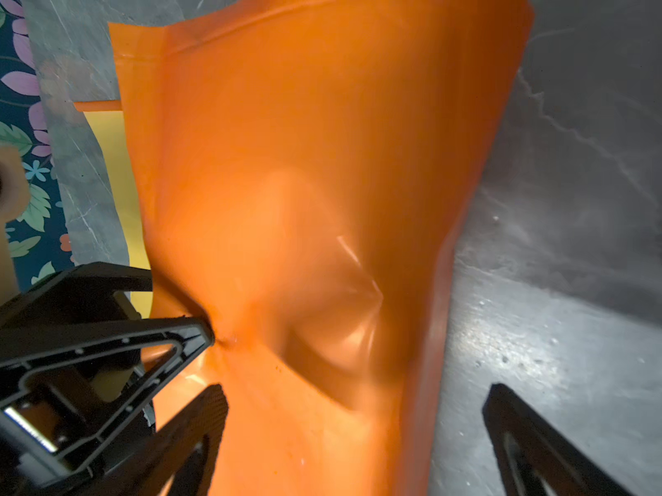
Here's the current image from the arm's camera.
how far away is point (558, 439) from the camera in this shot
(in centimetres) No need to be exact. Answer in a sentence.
Point (558, 439) sits 7 cm from the camera.
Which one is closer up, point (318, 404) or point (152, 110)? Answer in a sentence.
Comparing point (318, 404) with point (152, 110), the nearer to the camera is point (318, 404).
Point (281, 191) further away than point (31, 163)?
no
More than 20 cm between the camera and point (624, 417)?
no
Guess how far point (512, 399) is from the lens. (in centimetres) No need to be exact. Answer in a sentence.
The distance between the lens and point (512, 399) is 8 cm.
